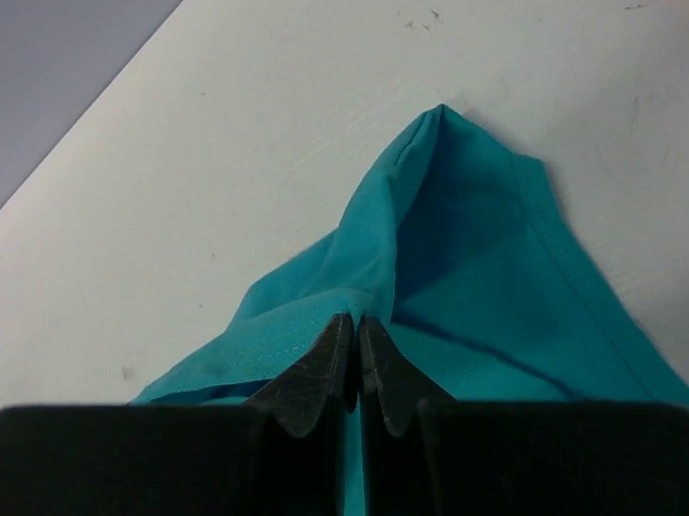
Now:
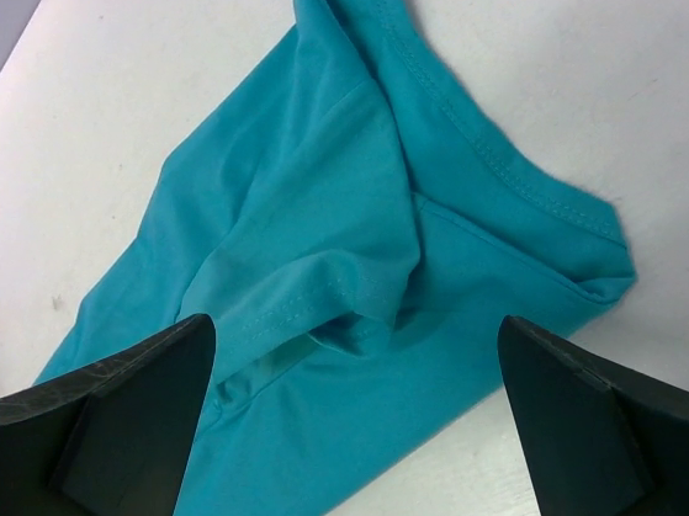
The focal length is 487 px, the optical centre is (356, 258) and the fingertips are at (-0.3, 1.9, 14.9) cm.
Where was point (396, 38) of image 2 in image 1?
[541, 224]
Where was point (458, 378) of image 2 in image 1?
out of view
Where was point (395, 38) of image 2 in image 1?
[540, 224]
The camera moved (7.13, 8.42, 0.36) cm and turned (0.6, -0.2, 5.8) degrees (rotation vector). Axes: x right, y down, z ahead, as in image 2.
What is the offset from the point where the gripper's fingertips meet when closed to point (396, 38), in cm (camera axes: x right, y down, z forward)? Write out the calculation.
In image 1: (541, 224)
Lens distortion: small
Corrected for the turn = (541, 224) rotated by (-0.6, 0.2, -5.8) degrees = (539, 210)
Disparity in y = 210 − 38 = 172 px
Pixels from centre = 210 − 258 = -48 px
Depth = (focal length × move down − pixels from centre × move ahead) ÷ disparity = (487 × 8.42 − (-48) × 0.36) ÷ 172 = (4100.54 − (-17.28)) ÷ 172 = 4117.82 ÷ 172 = 23.9 cm
Right of the camera = (x − centre x) × depth ÷ focal length = (396 − 356) × 23.9 ÷ 487 = 2.0 cm
Down from the camera = (y − centre y) × depth ÷ focal length = (38 − 258) × 23.9 ÷ 487 = -10.8 cm
Offset = (right, down, depth) − fingertips = (2.0, -10.8, 23.9) − (-0.3, 1.9, 14.9) = (2.3, -12.7, 9.0) cm
Between the fingers? no
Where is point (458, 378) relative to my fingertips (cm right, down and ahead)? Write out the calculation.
In image 1: out of view, so can't triangulate
Estimated depth ≈ 21.8 cm
Right of the camera = (x − centre x) × depth ÷ focal length = (458 − 356) × 21.8 ÷ 487 = 4.6 cm
Down from the camera = (y − centre y) × depth ÷ focal length = (378 − 258) × 21.8 ÷ 487 = 5.4 cm
Offset = (right, down, depth) − fingertips = (4.6, 5.4, 21.8) − (-0.3, 1.9, 14.9) = (4.9, 3.5, 6.9) cm
Between the fingers? no
